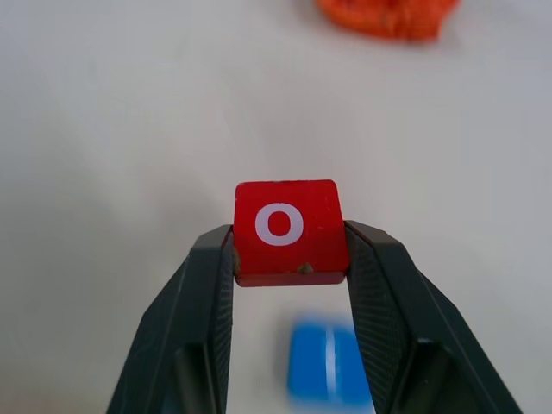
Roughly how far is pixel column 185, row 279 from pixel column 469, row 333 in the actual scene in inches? around 2.2 inches
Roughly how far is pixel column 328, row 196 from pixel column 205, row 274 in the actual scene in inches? around 1.9 inches
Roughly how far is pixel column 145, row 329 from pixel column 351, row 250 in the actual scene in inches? around 2.1 inches
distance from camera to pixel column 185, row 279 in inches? around 2.7 inches
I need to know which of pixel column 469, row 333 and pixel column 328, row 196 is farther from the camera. pixel column 328, row 196
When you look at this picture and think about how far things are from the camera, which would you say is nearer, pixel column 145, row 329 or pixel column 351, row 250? pixel column 145, row 329
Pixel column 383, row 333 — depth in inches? around 2.7 inches
